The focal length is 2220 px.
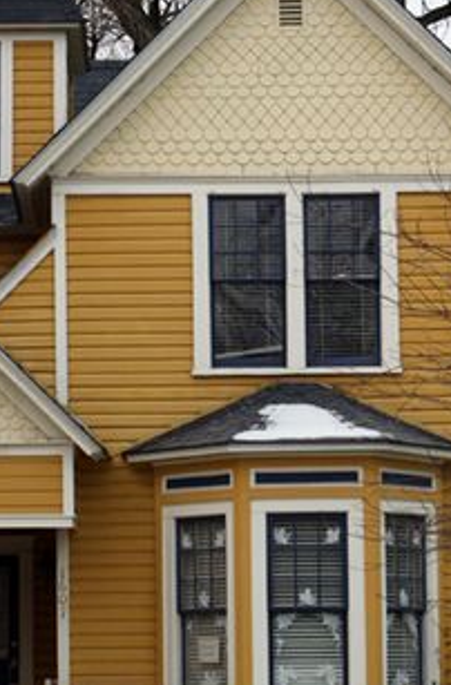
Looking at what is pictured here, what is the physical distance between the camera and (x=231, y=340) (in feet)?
74.0

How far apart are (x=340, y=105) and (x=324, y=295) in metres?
1.94

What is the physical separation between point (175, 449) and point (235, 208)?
8.99 ft

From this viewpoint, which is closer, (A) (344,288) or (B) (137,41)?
(A) (344,288)

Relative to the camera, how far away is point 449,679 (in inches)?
860

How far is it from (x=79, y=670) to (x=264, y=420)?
3178 mm

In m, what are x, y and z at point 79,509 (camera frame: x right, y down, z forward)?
(-1.47, 1.68, 22.23)

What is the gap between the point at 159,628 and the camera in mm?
21895

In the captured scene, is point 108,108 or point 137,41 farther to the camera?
point 137,41

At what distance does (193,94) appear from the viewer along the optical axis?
22632 mm

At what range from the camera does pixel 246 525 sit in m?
21.0

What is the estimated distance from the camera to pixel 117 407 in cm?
2238

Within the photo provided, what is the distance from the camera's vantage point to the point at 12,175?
24.2 meters

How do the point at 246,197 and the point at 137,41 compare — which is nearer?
the point at 246,197

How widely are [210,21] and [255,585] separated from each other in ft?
19.1

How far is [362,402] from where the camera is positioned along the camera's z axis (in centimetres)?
2229

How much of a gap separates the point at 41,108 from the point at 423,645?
7.36m

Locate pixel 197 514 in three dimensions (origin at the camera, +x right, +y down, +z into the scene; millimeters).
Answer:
(-270, 1667, 21443)

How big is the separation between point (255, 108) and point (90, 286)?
247 centimetres

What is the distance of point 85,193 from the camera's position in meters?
22.5

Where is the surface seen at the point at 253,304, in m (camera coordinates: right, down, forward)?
(0.28, -0.38, 22.54)
